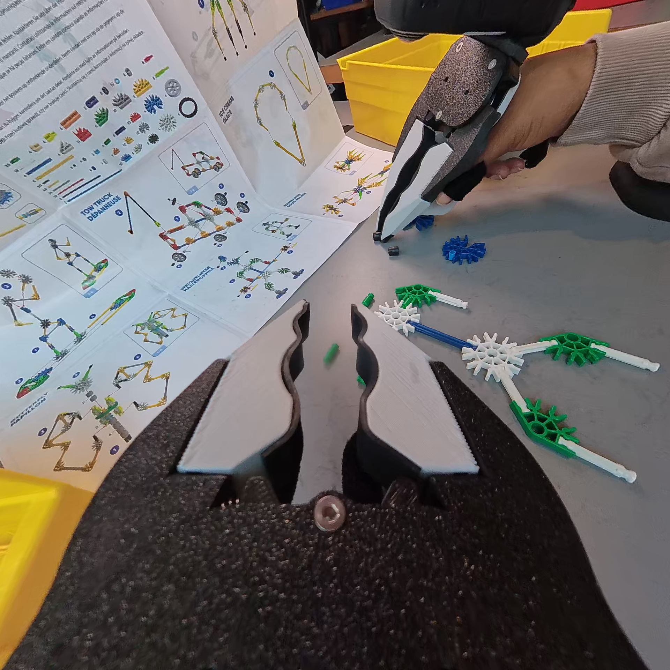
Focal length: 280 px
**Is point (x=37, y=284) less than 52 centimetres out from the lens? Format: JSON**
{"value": true}

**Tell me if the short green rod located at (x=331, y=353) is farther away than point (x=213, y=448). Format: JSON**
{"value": true}

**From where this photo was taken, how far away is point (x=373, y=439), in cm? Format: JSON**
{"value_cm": 7.1}

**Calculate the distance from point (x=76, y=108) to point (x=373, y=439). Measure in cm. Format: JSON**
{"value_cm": 36.3}

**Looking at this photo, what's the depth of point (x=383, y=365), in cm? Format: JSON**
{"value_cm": 9.4}

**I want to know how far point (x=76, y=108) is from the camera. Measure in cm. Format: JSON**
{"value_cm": 24.1}

